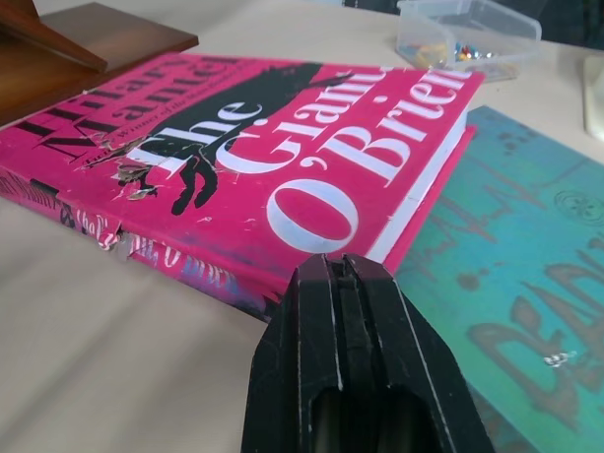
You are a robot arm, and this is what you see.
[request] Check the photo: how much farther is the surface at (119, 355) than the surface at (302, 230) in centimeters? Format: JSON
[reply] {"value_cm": 2.7}
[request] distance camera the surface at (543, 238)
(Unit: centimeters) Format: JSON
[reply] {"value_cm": 17.4}
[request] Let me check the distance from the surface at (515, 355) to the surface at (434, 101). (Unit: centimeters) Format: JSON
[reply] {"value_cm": 11.6}
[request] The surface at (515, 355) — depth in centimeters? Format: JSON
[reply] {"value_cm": 13.3}
